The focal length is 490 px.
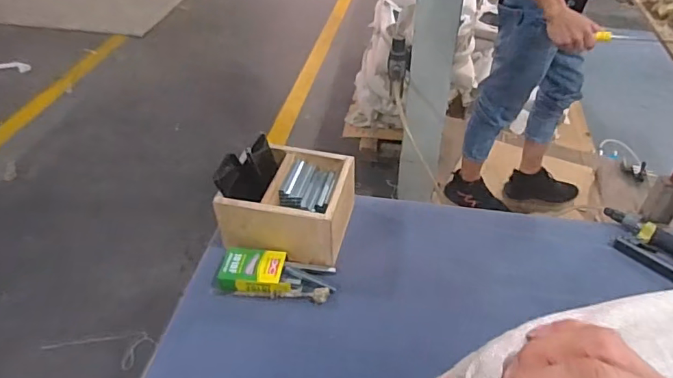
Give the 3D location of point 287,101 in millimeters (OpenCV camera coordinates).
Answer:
(-270, -501, 2850)

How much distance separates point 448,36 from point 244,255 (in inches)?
32.62

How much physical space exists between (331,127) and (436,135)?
1.084 meters

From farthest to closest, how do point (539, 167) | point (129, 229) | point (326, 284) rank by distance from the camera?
point (129, 229)
point (539, 167)
point (326, 284)

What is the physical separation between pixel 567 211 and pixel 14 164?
7.932ft

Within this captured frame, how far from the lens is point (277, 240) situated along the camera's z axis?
3.115 ft

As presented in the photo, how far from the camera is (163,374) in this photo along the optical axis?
0.798 metres

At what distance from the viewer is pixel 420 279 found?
3.127 feet

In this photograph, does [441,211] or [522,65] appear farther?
[522,65]

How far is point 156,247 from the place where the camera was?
6.592 ft

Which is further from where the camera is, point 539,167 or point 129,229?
point 129,229

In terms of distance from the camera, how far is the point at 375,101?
2359mm

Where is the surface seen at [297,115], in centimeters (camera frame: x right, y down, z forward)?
(-21.1, -41.3, 278.1)

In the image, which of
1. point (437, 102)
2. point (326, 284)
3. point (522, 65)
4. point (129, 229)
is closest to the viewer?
point (326, 284)

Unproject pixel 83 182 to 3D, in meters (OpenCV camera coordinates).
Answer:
(-1.112, -0.033, 2.331)

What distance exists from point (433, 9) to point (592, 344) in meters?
1.209

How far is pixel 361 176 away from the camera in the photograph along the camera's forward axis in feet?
7.616

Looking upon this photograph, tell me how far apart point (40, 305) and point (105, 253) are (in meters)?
0.256

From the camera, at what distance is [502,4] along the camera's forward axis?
4.307 feet

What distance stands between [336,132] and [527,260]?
66.08 inches

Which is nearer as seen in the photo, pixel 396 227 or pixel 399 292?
pixel 399 292

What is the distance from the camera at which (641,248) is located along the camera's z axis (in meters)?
0.960

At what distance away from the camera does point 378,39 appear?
7.744 ft
